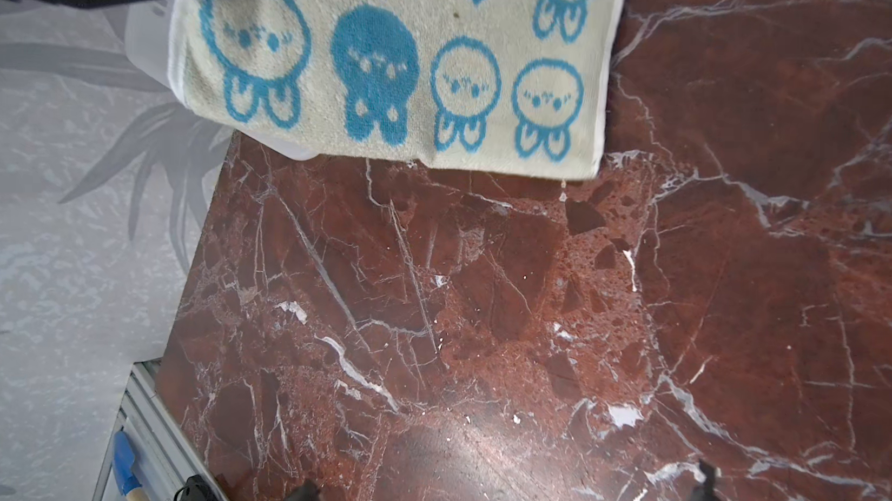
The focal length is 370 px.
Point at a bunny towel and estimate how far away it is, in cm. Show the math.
Position in the image: (394, 69)
Endpoints: (168, 73), (608, 73)
Size in the image = 608 - 168 = 440 px
Real size ≈ 25.7 cm
Depth = focal length · real size / size in the image = 370 · 25.7 / 440 = 21.6 cm
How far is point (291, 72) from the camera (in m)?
0.20
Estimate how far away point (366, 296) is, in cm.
35.1
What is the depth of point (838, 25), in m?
0.20
